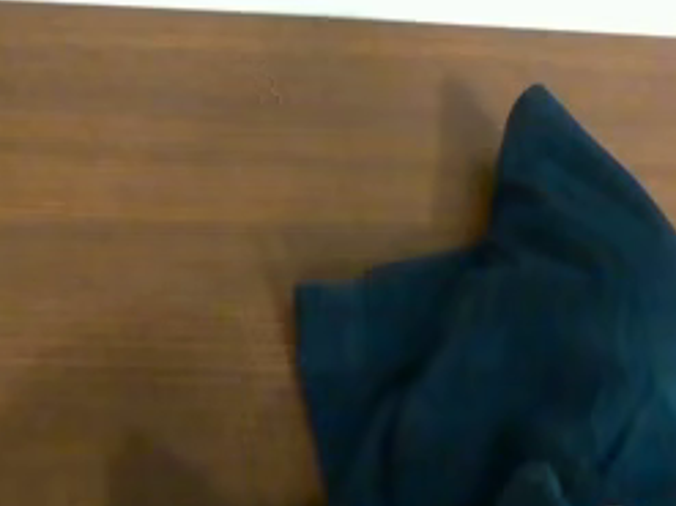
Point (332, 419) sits 44 centimetres from the camera.
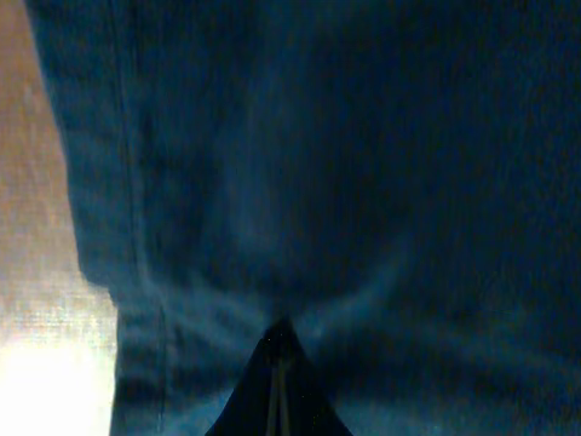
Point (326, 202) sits 10 centimetres from the camera.
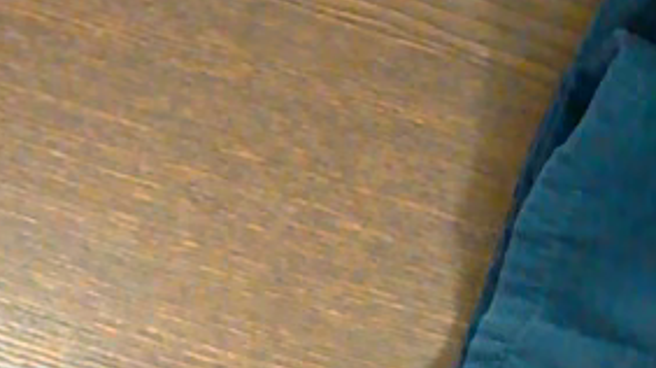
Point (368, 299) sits 23 centimetres from the camera.
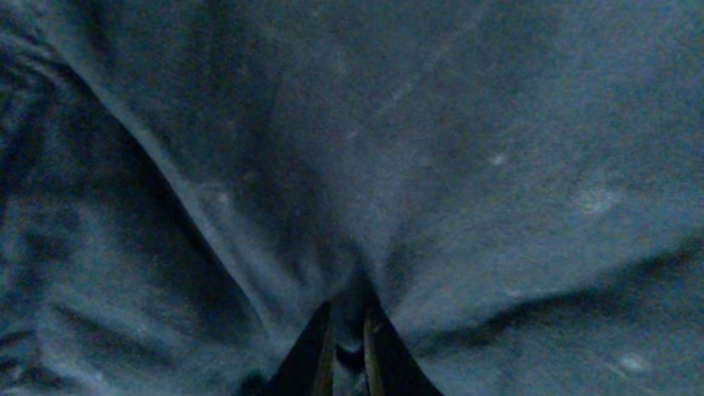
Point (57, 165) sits 9 centimetres from the camera.
